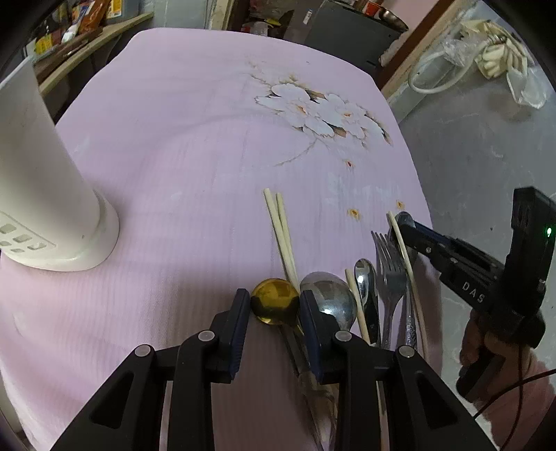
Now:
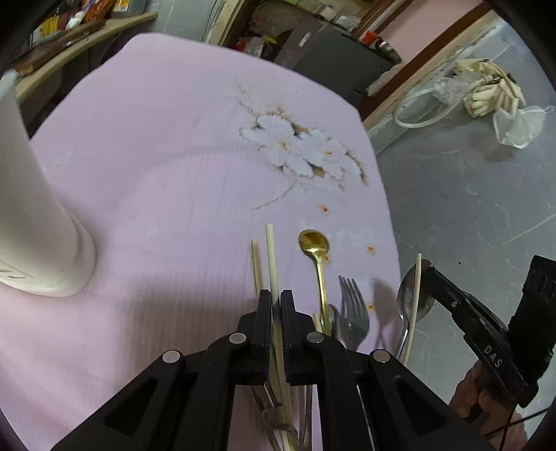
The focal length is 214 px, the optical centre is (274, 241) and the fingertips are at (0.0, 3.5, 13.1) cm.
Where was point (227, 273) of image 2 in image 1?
[253, 227]
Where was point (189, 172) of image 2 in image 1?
[209, 138]
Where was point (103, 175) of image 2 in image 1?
[123, 153]
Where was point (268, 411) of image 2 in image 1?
[302, 376]
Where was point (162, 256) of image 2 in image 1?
[186, 217]
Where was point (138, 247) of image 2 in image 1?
[162, 211]
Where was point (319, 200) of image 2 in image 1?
[343, 156]
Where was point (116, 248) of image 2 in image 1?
[139, 215]
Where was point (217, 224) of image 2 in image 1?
[241, 182]
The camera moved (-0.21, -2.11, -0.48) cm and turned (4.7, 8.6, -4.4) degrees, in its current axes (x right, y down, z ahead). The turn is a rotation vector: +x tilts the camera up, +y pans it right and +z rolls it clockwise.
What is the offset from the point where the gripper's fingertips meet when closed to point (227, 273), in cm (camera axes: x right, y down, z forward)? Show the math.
Same point in image 1: (253, 227)
Lens distortion: small
Corrected for the turn = (253, 227) rotated by (-4.7, -8.6, 4.4) degrees = (220, 242)
Disparity in y = 242 - 273 = -31 px
Pixels from centre = 242 - 241 = 1 px
Depth = (focal length * move down - pixels from centre * move ahead) / disparity = (214 * (-2.11) - 1 * (-0.48)) / (-31) = (-451.54 - (-0.48)) / (-31) = -451.06 / (-31) = 14.6 cm
Right of the camera = (x - centre x) * depth / focal length = (227 - 274) * 14.6 / 214 = -3.2 cm
Down from the camera = (y - centre y) * depth / focal length = (273 - 241) * 14.6 / 214 = 2.2 cm
Offset = (right, down, depth) - fingertips = (-3.2, 2.2, 14.6) - (0.0, 3.5, 13.1) = (-3.2, -1.3, 1.5) cm
Between the fingers? no
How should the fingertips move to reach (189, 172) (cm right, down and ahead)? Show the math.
Same point in image 1: (209, 138)
Lens distortion: too large to triangulate
Estimated depth ~ 16.1 cm
Right of the camera ~ -7.1 cm
Down from the camera ~ -5.8 cm
Offset = (right, down, depth) - fingertips = (-7.1, -5.8, 16.1) - (0.0, 3.5, 13.1) = (-7.1, -9.3, 3.0) cm
Between the fingers? no
